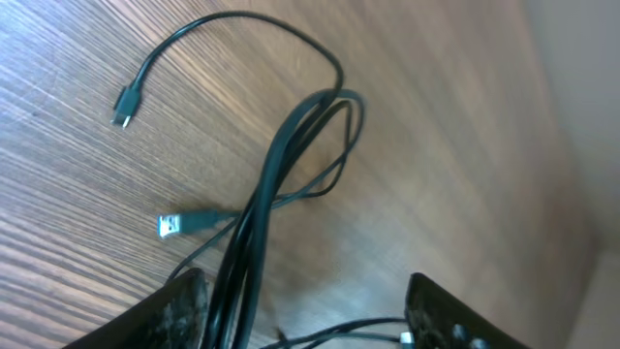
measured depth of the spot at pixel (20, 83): 6.4 inches
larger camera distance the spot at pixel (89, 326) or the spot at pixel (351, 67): the spot at pixel (351, 67)
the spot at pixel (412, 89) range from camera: 12.9 inches
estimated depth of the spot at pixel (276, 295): 10.6 inches
